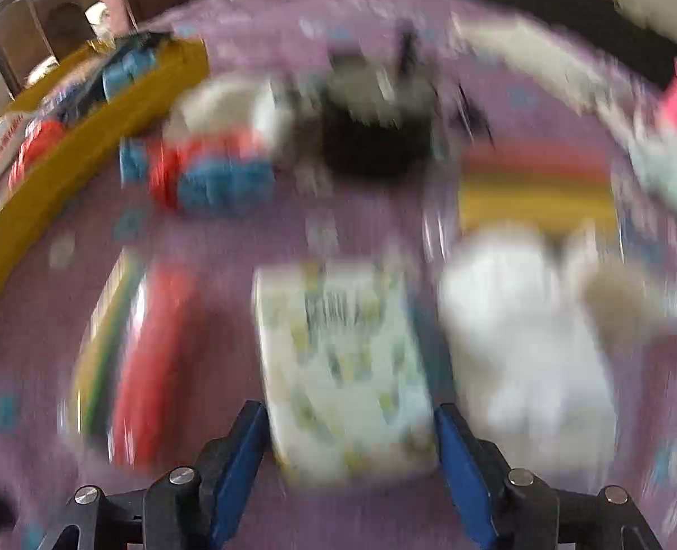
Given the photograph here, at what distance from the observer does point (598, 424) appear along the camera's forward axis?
0.316 feet

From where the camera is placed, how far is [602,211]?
0.125 metres

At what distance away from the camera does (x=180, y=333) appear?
0.406 ft

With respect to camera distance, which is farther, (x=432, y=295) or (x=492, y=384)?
(x=432, y=295)

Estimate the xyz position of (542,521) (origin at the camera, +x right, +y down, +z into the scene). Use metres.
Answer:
(0.043, 0.050, 0.049)

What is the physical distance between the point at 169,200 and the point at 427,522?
19.0 cm

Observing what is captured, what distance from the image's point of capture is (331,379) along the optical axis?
3.95 inches

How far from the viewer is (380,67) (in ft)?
0.514

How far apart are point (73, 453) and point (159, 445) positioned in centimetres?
5.4

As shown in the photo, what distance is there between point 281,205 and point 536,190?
0.417 ft

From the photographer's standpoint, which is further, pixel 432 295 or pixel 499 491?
pixel 432 295

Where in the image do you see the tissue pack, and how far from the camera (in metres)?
(348, 363), 0.103 metres

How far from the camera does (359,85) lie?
0.488 feet

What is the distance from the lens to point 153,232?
0.167m

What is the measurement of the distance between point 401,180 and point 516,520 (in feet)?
0.552

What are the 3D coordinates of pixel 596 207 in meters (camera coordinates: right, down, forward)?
(0.119, -0.036, 0.126)

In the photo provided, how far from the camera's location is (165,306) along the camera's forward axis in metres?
0.124

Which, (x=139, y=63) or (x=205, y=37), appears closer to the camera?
(x=139, y=63)
